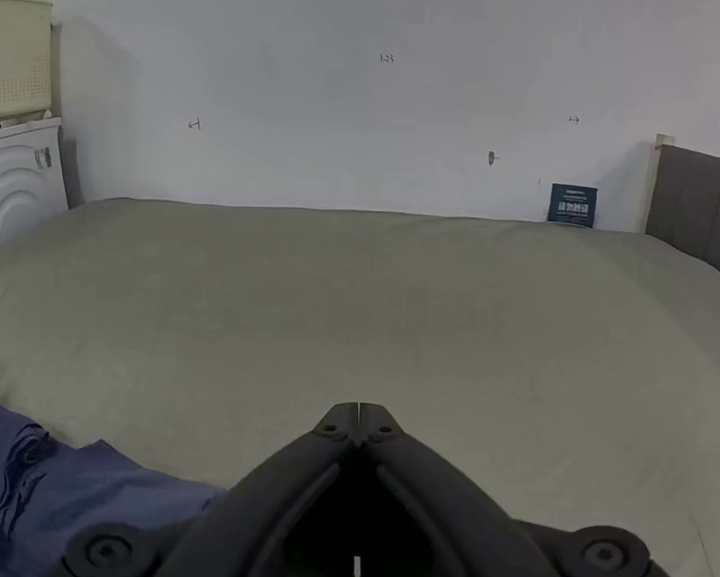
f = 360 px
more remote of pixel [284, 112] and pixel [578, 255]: pixel [284, 112]
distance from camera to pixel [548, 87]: 35 inches
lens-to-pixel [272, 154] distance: 42 inches
